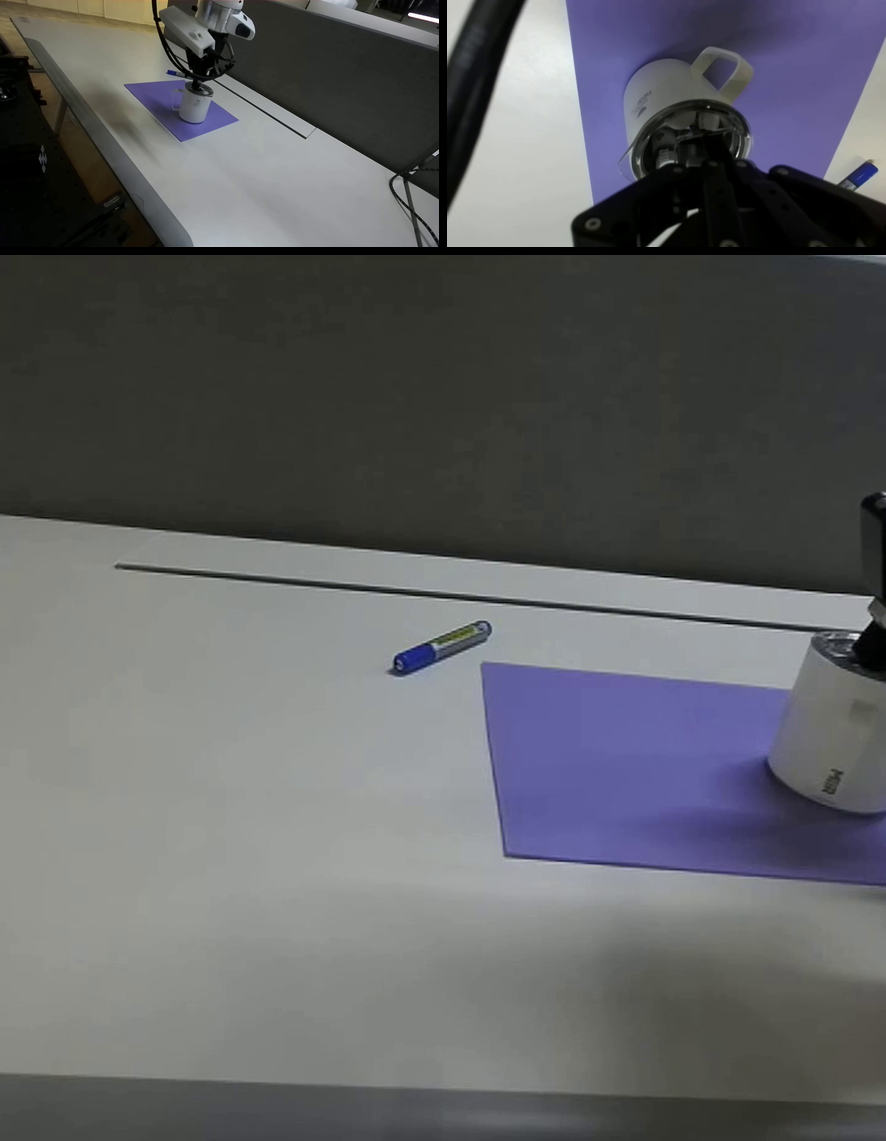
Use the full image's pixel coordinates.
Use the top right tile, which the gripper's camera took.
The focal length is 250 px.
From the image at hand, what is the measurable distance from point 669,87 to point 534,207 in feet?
0.747

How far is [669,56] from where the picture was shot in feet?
0.767

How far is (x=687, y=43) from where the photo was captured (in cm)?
23.1

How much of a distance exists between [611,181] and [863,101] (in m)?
0.326

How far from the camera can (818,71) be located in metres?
0.277

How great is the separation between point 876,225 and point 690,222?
0.213 feet

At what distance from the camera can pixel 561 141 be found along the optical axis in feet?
0.833

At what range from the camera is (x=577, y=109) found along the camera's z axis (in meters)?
0.241

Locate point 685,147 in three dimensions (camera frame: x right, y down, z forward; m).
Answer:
(0.012, 0.016, 0.175)

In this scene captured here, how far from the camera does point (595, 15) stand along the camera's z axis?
204 mm

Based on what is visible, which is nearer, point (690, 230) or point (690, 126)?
point (690, 230)

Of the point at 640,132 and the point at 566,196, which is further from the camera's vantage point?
the point at 566,196

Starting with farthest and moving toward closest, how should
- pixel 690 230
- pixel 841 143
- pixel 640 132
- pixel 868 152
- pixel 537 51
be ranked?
1. pixel 868 152
2. pixel 841 143
3. pixel 537 51
4. pixel 640 132
5. pixel 690 230

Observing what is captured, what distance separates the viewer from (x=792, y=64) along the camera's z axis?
0.267 metres

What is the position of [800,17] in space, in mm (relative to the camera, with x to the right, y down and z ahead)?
(128, -104, 243)

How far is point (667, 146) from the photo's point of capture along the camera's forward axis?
0.185m

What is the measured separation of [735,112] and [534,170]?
0.716 ft
